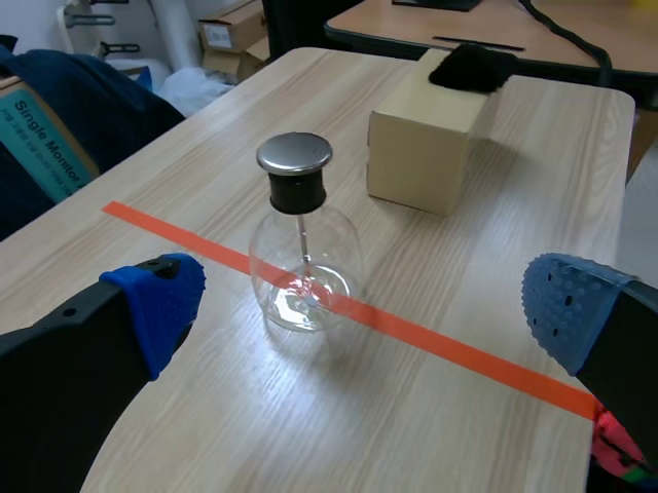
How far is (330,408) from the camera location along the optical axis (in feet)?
0.98

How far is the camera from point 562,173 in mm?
471

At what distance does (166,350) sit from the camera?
0.318 feet

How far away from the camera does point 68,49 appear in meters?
1.75

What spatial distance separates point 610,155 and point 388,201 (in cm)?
28.5

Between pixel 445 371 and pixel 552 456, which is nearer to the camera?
pixel 552 456

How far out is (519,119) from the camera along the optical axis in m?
0.56

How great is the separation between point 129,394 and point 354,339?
10.30 inches

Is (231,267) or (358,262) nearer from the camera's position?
(358,262)

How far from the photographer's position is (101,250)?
43.1 cm

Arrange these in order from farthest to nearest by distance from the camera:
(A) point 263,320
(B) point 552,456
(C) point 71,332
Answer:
(A) point 263,320, (B) point 552,456, (C) point 71,332

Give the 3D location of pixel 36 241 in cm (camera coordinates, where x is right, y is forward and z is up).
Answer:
(-33.2, 44.8, 1.5)

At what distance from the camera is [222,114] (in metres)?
0.61

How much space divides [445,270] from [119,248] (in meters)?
0.34

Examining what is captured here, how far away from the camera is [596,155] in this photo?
489 mm

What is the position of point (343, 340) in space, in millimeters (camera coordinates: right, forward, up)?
(9, 337, -71)

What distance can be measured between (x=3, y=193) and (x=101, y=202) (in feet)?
0.36
